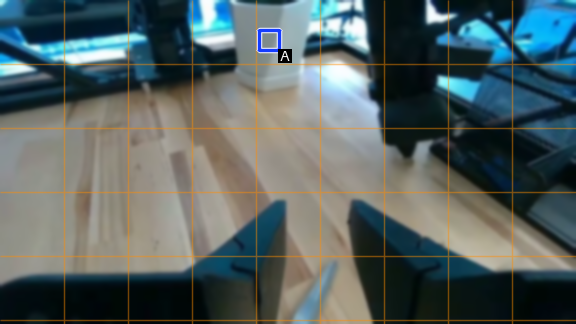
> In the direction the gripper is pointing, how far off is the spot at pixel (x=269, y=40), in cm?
39 cm from the fingertips.
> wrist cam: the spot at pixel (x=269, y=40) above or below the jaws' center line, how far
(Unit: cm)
Target offset 7 cm up.
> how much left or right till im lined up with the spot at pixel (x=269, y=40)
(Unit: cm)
For the spot at pixel (x=269, y=40): 5 cm left.
